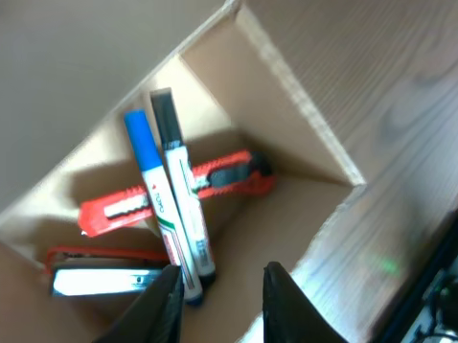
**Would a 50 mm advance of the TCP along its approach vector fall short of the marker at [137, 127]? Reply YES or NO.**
YES

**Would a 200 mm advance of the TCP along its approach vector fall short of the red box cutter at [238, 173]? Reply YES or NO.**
NO

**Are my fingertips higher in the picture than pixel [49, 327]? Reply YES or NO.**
YES

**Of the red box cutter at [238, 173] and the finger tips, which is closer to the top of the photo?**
The red box cutter at [238, 173]

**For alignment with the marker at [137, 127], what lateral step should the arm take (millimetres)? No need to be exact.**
49 mm left

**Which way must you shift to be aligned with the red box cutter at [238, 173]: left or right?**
Right

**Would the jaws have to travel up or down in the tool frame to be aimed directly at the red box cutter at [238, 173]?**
Down

